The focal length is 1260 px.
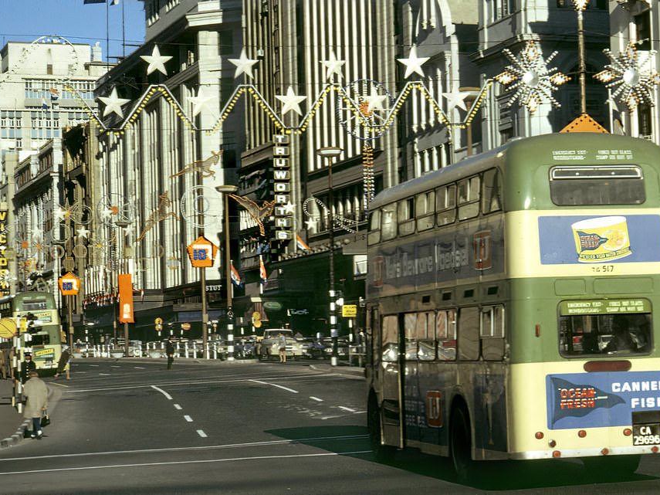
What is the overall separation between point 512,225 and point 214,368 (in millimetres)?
48070

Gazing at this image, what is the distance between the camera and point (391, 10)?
261 ft

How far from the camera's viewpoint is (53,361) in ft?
207

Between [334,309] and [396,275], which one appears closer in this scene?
[396,275]

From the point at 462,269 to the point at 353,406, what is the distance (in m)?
17.9

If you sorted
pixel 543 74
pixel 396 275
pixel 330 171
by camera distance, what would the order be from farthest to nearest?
1. pixel 330 171
2. pixel 543 74
3. pixel 396 275

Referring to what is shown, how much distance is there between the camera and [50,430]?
31498mm

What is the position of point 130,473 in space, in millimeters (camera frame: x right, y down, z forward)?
(-3103, 3510, 19541)

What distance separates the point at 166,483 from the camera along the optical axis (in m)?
17.9

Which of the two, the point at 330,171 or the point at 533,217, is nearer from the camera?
the point at 533,217

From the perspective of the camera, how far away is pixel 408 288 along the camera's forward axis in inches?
734

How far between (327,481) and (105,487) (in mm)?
3077

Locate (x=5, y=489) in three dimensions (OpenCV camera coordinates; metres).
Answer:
(-4.53, 3.38, 17.53)

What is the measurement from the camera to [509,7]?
202 feet

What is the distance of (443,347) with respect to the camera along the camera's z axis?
1736 centimetres

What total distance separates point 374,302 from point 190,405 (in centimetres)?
1829

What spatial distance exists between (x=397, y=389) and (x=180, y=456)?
221 inches

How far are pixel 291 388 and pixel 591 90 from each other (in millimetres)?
25596

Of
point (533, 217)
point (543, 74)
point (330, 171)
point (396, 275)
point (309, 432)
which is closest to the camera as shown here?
point (533, 217)

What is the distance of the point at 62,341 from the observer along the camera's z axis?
6859cm

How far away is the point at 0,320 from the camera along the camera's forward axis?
39023 mm

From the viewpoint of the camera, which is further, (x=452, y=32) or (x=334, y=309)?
(x=452, y=32)

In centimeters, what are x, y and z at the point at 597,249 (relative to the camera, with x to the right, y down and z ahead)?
(324, 2, 1525)
